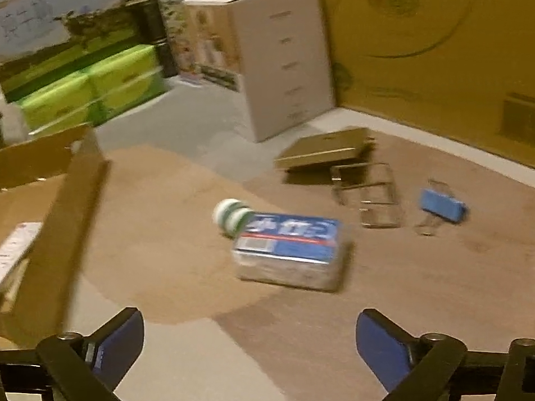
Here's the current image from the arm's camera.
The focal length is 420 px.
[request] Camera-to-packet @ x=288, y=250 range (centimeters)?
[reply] 31.8 cm.
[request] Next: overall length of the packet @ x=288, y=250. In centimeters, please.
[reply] 9.0 cm.
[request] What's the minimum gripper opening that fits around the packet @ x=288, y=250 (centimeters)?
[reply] 5.8 cm.
